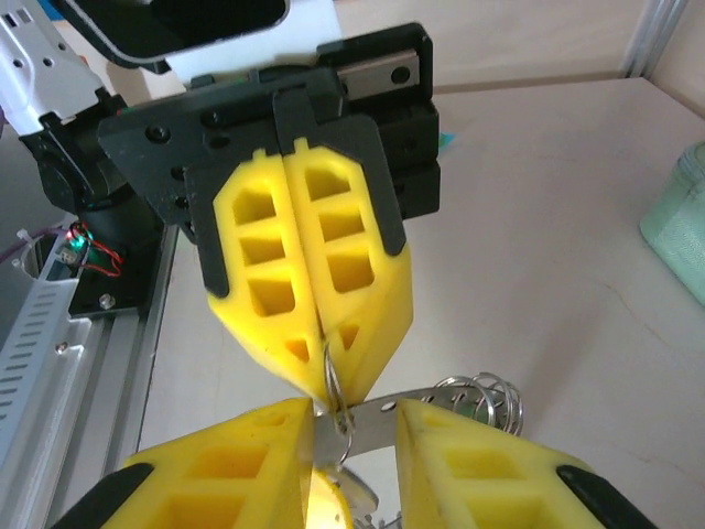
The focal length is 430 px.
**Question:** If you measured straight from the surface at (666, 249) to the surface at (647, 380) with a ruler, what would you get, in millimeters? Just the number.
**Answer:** 144

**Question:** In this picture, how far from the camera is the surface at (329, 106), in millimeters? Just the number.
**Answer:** 119

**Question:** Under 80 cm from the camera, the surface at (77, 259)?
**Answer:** yep

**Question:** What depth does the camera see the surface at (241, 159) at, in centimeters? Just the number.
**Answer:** 11.7

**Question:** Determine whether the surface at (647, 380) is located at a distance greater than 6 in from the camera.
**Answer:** yep

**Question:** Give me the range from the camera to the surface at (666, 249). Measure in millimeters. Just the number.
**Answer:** 404

